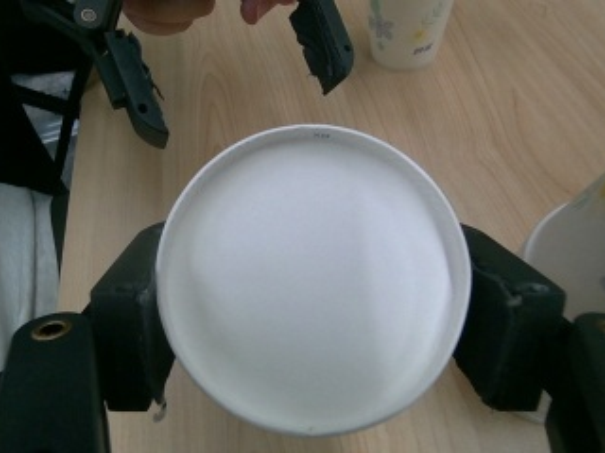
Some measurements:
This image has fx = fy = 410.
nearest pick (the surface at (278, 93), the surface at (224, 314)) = the surface at (224, 314)
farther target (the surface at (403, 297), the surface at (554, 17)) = the surface at (554, 17)
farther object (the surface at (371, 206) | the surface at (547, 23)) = the surface at (547, 23)
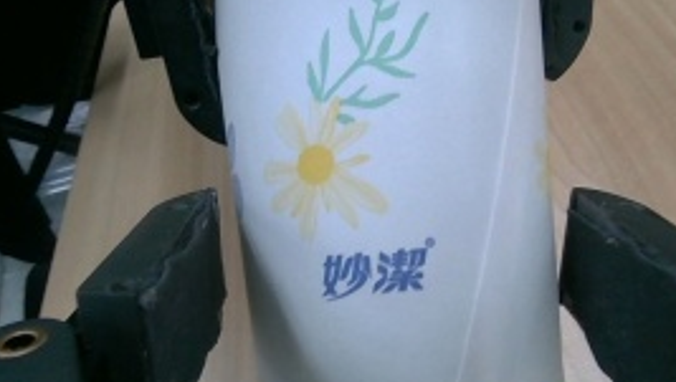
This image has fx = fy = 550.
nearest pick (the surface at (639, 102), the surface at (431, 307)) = the surface at (431, 307)
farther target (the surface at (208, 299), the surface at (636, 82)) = the surface at (636, 82)
